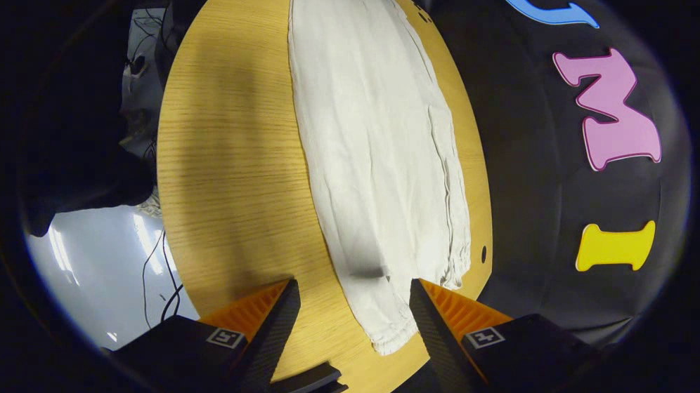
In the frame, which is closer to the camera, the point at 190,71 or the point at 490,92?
the point at 190,71

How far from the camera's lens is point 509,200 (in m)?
0.599

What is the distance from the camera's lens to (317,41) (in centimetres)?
17.5

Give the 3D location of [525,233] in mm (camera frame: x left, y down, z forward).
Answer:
(-553, 142, 547)

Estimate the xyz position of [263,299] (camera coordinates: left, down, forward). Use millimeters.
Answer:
(51, 69, 113)

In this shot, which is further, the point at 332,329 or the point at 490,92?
the point at 490,92

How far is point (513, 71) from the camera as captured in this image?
0.497m

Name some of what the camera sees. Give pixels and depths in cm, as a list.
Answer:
- table (227, 158): 12.5 cm
- trousers (374, 137): 22.2 cm

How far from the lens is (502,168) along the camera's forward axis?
61.6 cm

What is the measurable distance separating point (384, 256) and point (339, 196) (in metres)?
0.084

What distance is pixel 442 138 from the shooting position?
0.353 metres

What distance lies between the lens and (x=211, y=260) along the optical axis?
0.370 ft

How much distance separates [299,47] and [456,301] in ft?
0.837

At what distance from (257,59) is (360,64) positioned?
0.128 meters

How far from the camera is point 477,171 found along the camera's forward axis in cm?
54.3

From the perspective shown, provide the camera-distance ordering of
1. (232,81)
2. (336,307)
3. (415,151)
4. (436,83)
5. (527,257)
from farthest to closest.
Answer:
(527,257), (436,83), (415,151), (336,307), (232,81)

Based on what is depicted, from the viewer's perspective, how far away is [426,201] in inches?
11.27

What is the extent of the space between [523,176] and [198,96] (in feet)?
2.570
